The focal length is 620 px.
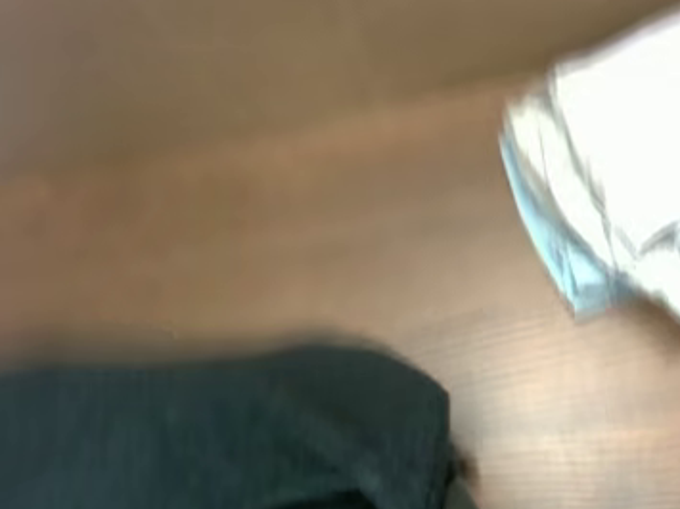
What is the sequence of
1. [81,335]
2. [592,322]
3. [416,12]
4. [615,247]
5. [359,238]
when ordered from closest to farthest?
[615,247] → [592,322] → [416,12] → [359,238] → [81,335]

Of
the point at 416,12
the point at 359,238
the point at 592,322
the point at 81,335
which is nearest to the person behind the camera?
the point at 592,322

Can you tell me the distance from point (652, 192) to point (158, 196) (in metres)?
0.529

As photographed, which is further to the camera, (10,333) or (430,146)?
(10,333)

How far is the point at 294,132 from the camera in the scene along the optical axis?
71.7 cm

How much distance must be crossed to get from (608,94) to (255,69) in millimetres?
334

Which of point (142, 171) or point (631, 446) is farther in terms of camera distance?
point (142, 171)

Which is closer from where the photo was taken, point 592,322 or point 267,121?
point 592,322

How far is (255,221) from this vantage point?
68.4 cm

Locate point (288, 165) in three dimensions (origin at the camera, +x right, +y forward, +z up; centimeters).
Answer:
(-5.4, 70.1, 9.7)

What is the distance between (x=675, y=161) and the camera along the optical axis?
47.1cm

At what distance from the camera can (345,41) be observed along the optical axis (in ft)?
1.975

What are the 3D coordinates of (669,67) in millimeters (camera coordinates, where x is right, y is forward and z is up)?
(279, 502, 159)

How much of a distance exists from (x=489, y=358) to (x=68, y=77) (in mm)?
478

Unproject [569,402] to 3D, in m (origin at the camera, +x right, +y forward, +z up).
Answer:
(0.195, 0.503, -0.126)

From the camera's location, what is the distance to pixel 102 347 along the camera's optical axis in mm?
680

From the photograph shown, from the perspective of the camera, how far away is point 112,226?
0.745 meters

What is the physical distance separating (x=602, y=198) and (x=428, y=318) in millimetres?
193

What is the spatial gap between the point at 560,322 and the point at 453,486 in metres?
0.487

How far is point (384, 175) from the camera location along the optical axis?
2.153 feet

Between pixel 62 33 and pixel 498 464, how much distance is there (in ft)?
1.728

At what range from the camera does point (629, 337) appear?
0.508 m

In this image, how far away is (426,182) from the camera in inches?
25.02
